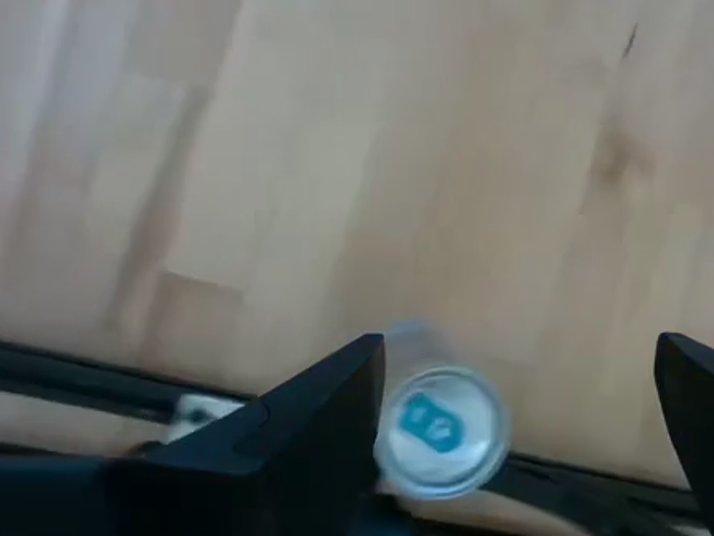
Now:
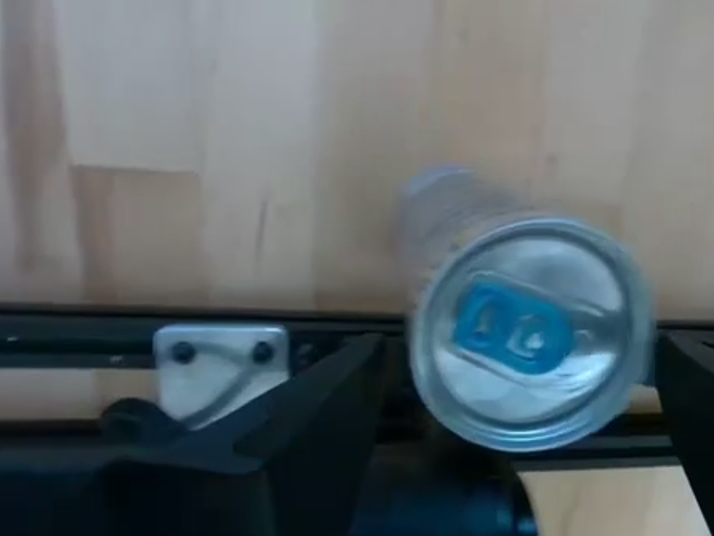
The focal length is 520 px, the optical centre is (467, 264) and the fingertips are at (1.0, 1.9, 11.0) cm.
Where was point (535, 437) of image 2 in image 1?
[440, 491]
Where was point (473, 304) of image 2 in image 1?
[413, 406]
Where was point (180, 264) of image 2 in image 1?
[211, 351]
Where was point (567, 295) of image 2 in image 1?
[462, 410]
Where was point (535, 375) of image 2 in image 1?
[442, 453]
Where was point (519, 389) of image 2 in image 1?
[433, 461]
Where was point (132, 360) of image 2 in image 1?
[156, 415]
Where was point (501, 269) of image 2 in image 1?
[432, 390]
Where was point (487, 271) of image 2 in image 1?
[423, 389]
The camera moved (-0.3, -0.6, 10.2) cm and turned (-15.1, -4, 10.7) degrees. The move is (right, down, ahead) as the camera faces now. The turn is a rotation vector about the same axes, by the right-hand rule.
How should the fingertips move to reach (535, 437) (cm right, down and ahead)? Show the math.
In image 1: (440, 491)
Lens distortion: small
Without the rotation = (440, 491) rotated by (15.1, 4, -10.7) degrees = (504, 340)
Parallax in y = 340 - 437 = -97 px
Pixels from centre = 340 - 264 = 76 px
Depth = (focal length * move down - pixels from centre * move ahead) / parallax = (520 * (-0.6) - 76 * 10.2) / (-97) = (-312 - 775.2) / (-97) = -1087.2 / (-97) = 11.2 cm
Right of the camera = (x - centre x) * depth / focal length = (535 - 467) * 11.2 / 520 = 1.5 cm
Down from the camera = (y - centre y) * depth / focal length = (437 - 264) * 11.2 / 520 = 3.7 cm
Offset = (right, down, depth) - fingertips = (1.5, 3.7, 11.2) - (1.0, 1.9, 11.0) = (0.5, 1.8, 0.2) cm
Between the fingers? no
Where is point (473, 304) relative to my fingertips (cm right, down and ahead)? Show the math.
In image 1: (413, 406)
Lens distortion: small
Without the rotation = (413, 406) rotated by (15.1, 4, -10.7) degrees = (464, 270)
Parallax in y = 270 - 304 = -34 px
Pixels from centre = 270 - 264 = 6 px
Depth = (focal length * move down - pixels from centre * move ahead) / parallax = (520 * (-0.6) - 6 * 10.2) / (-34) = (-312 - 61.2) / (-34) = -373.2 / (-34) = 11.0 cm
Right of the camera = (x - centre x) * depth / focal length = (473 - 467) * 11.0 / 520 = 0.1 cm
Down from the camera = (y - centre y) * depth / focal length = (304 - 264) * 11.0 / 520 = 0.8 cm
Offset = (right, down, depth) - fingertips = (0.1, 0.8, 11.0) - (1.0, 1.9, 11.0) = (-0.9, -1.1, 0.0) cm
Between the fingers? yes
